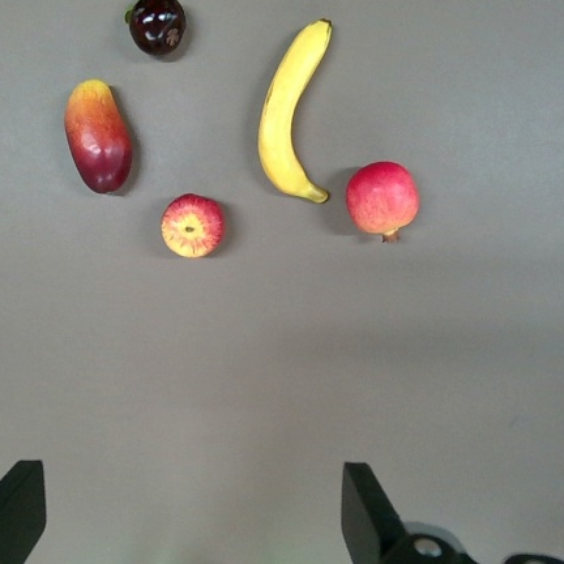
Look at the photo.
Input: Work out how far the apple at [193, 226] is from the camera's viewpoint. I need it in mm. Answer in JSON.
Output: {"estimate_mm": 547}
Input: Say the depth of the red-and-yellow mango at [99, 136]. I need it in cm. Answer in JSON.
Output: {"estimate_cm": 54.0}
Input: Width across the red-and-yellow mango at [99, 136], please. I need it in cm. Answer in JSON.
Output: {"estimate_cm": 6.8}
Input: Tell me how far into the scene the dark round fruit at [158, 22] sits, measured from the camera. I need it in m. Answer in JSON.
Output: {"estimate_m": 0.520}
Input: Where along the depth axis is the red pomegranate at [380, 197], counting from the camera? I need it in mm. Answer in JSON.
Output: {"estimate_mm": 523}
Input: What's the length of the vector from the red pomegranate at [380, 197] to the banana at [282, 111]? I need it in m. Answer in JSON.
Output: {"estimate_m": 0.140}
